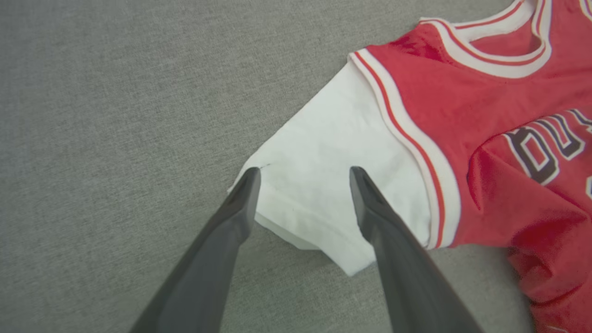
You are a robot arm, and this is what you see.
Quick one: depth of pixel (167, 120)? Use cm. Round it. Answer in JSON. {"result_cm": 14}
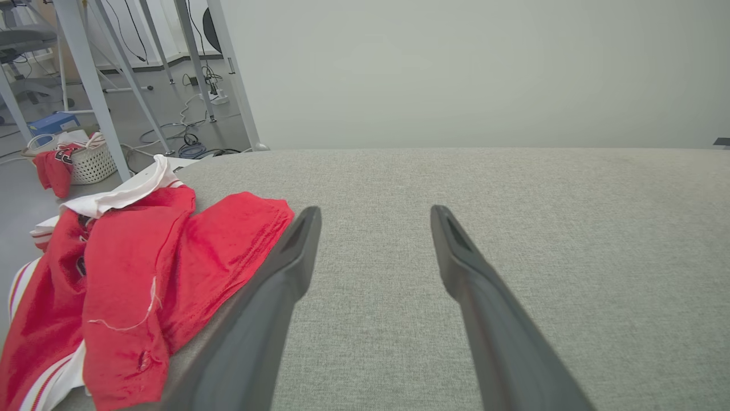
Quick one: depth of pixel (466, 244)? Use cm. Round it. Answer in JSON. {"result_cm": 8}
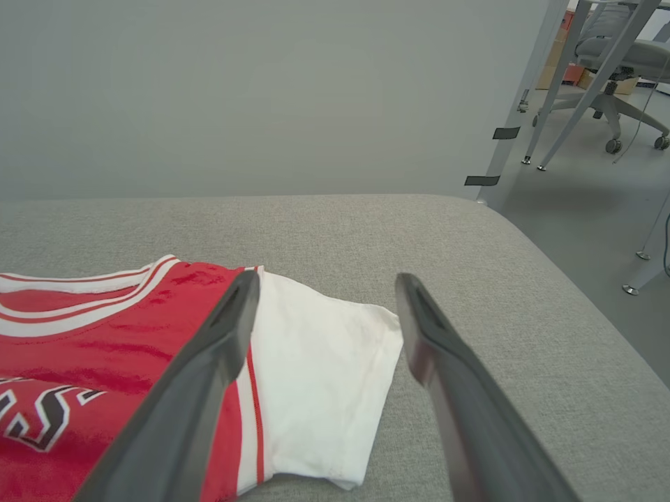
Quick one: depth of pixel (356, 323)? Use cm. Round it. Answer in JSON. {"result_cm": 26}
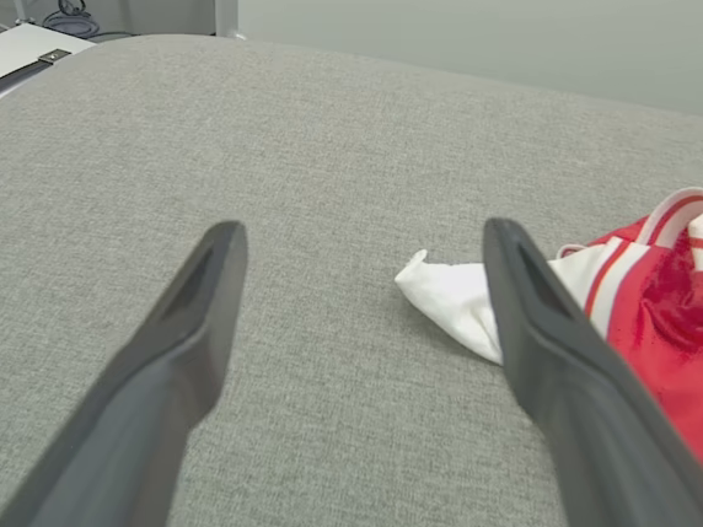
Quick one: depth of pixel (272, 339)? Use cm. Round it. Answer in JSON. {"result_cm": 24}
